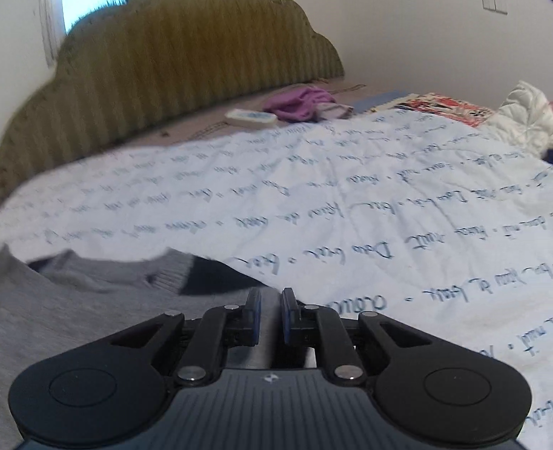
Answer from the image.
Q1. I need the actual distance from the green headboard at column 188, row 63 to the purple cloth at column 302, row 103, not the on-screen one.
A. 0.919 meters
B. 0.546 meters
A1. B. 0.546 meters

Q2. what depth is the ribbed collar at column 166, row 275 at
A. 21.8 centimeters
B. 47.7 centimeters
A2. A. 21.8 centimeters

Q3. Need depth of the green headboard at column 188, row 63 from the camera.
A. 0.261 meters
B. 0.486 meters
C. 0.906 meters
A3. C. 0.906 meters

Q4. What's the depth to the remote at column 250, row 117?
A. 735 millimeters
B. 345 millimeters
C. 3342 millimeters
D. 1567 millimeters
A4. A. 735 millimeters

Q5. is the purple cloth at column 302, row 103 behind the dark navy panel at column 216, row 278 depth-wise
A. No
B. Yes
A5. B. Yes

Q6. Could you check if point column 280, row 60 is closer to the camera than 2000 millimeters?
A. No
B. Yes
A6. B. Yes

